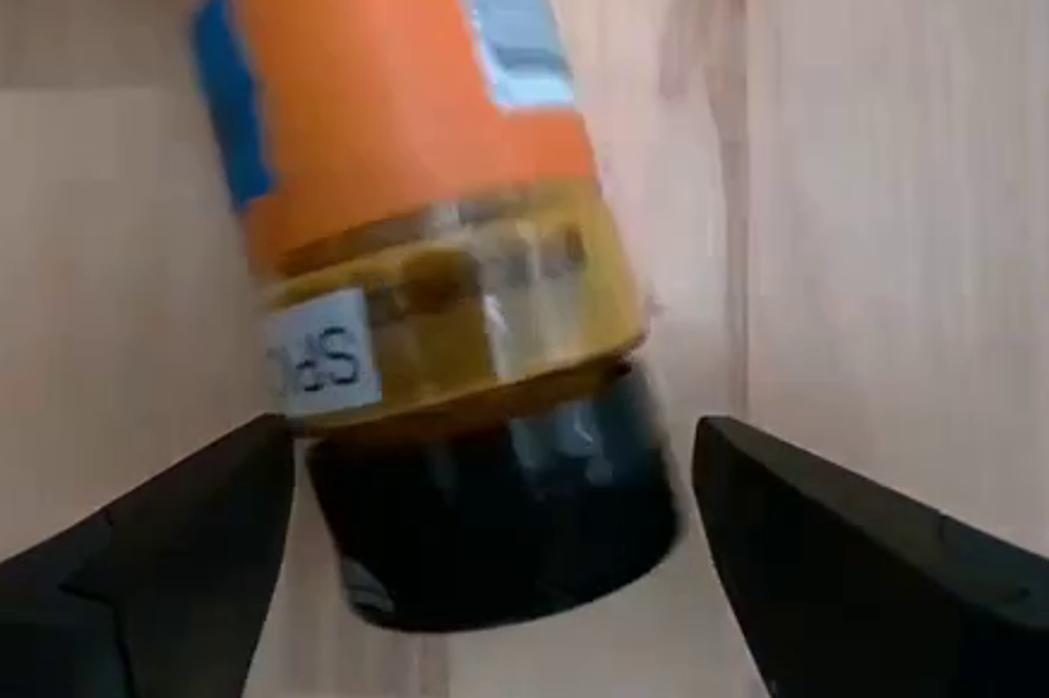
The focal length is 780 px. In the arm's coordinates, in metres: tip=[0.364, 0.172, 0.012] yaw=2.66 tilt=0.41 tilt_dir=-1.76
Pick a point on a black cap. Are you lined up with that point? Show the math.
Black cap: at (490, 509)
Going straight down, the gripper lands at: (500, 440)
Gap right in the picture ≈ 0.000 m
Gap up in the picture ≈ -0.004 m
Picture right, in the arm's axes = (cos(yaw), sin(yaw)) = (cos(2.66), sin(2.66)) = (-0.886, 0.463)
Picture up, in the arm's axes = (-sin(yaw), cos(yaw)) = (-0.463, -0.886)
Move = gap right × picture right + gap up × picture up = 0.000 × (-0.886, 0.463) + (-0.004) × (-0.463, -0.886) = (0.002, 0.004) m
New position = tip + move = (0.364, 0.172) + (0.002, 0.004) = (0.366, 0.176) m
Length of the move = √(0.002² + 0.004²) = 0.004 m
Lined up (within 0.02 m)? 0.004 < 0.02, so yes
